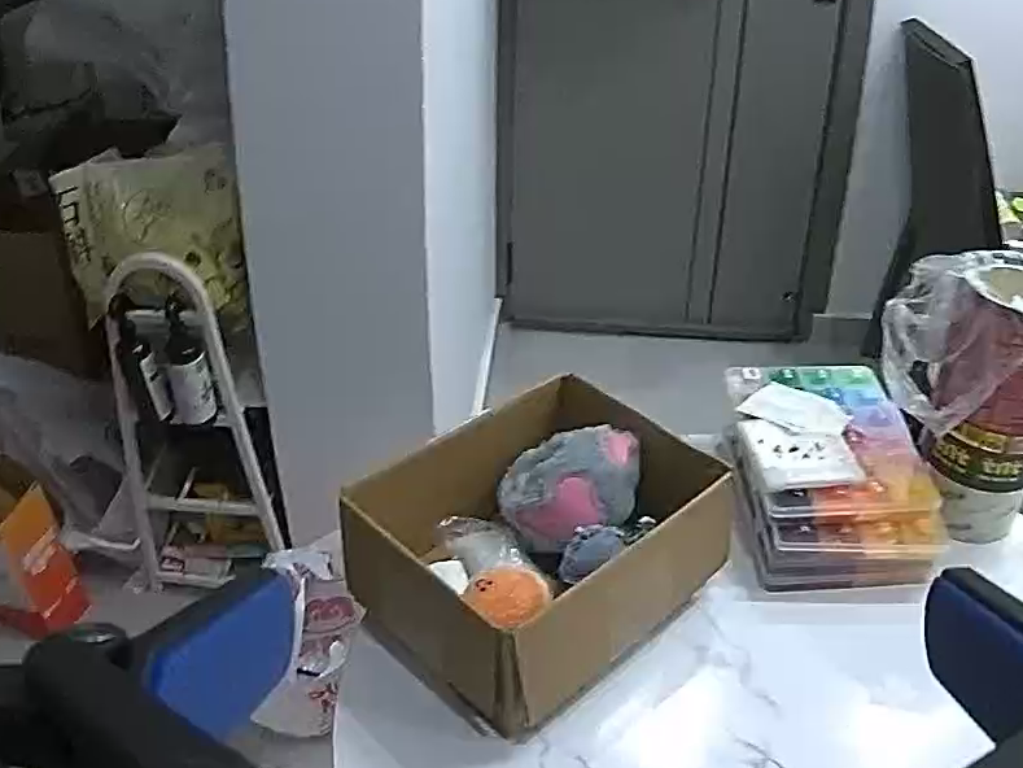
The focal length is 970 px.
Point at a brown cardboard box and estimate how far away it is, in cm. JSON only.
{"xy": [519, 677], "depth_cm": 48.7}
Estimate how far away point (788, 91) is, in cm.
201.1
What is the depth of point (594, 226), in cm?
218.6
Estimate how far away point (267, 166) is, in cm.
112.1
